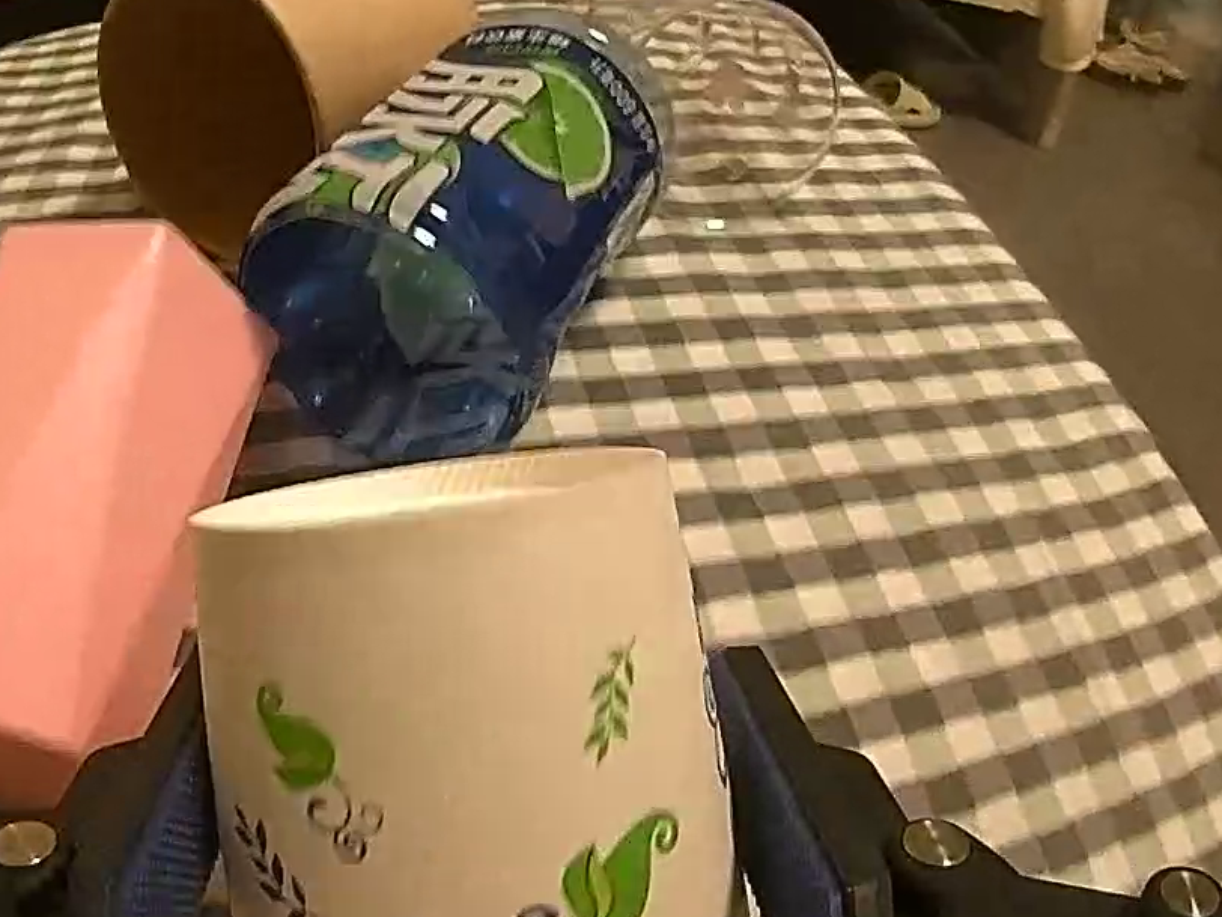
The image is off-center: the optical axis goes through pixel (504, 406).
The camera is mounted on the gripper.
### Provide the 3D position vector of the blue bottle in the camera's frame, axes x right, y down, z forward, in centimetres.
-0.9, -2.9, 16.1

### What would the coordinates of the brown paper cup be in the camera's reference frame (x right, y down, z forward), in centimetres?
-7.0, -10.9, 25.5

